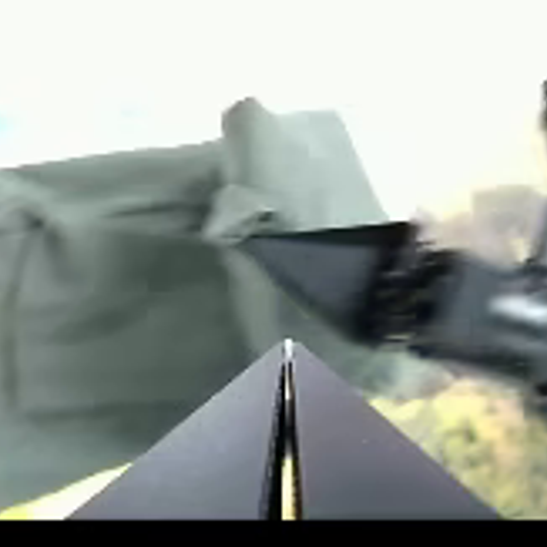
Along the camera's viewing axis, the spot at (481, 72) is 72.5 centimeters out.
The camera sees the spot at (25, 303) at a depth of 55.9 centimeters.
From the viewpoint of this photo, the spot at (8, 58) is 60.0 centimeters away.
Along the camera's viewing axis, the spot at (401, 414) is 64.9 centimeters out.
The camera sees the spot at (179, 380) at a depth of 59.2 centimeters.
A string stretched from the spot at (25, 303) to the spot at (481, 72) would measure 44.6 centimeters.
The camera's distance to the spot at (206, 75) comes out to 65.4 centimeters.
